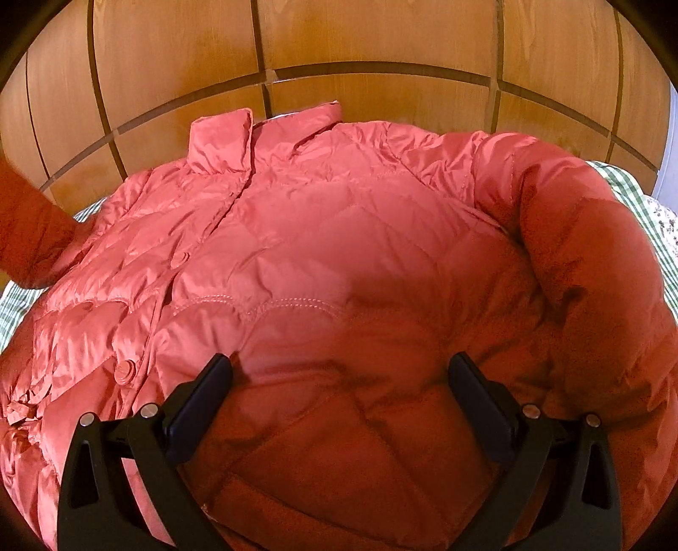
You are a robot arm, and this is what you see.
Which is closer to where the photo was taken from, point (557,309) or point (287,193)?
point (557,309)

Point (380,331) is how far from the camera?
11.1cm

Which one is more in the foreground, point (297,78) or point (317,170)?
point (317,170)

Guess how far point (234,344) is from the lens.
11.1cm

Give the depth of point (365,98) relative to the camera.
34.3cm

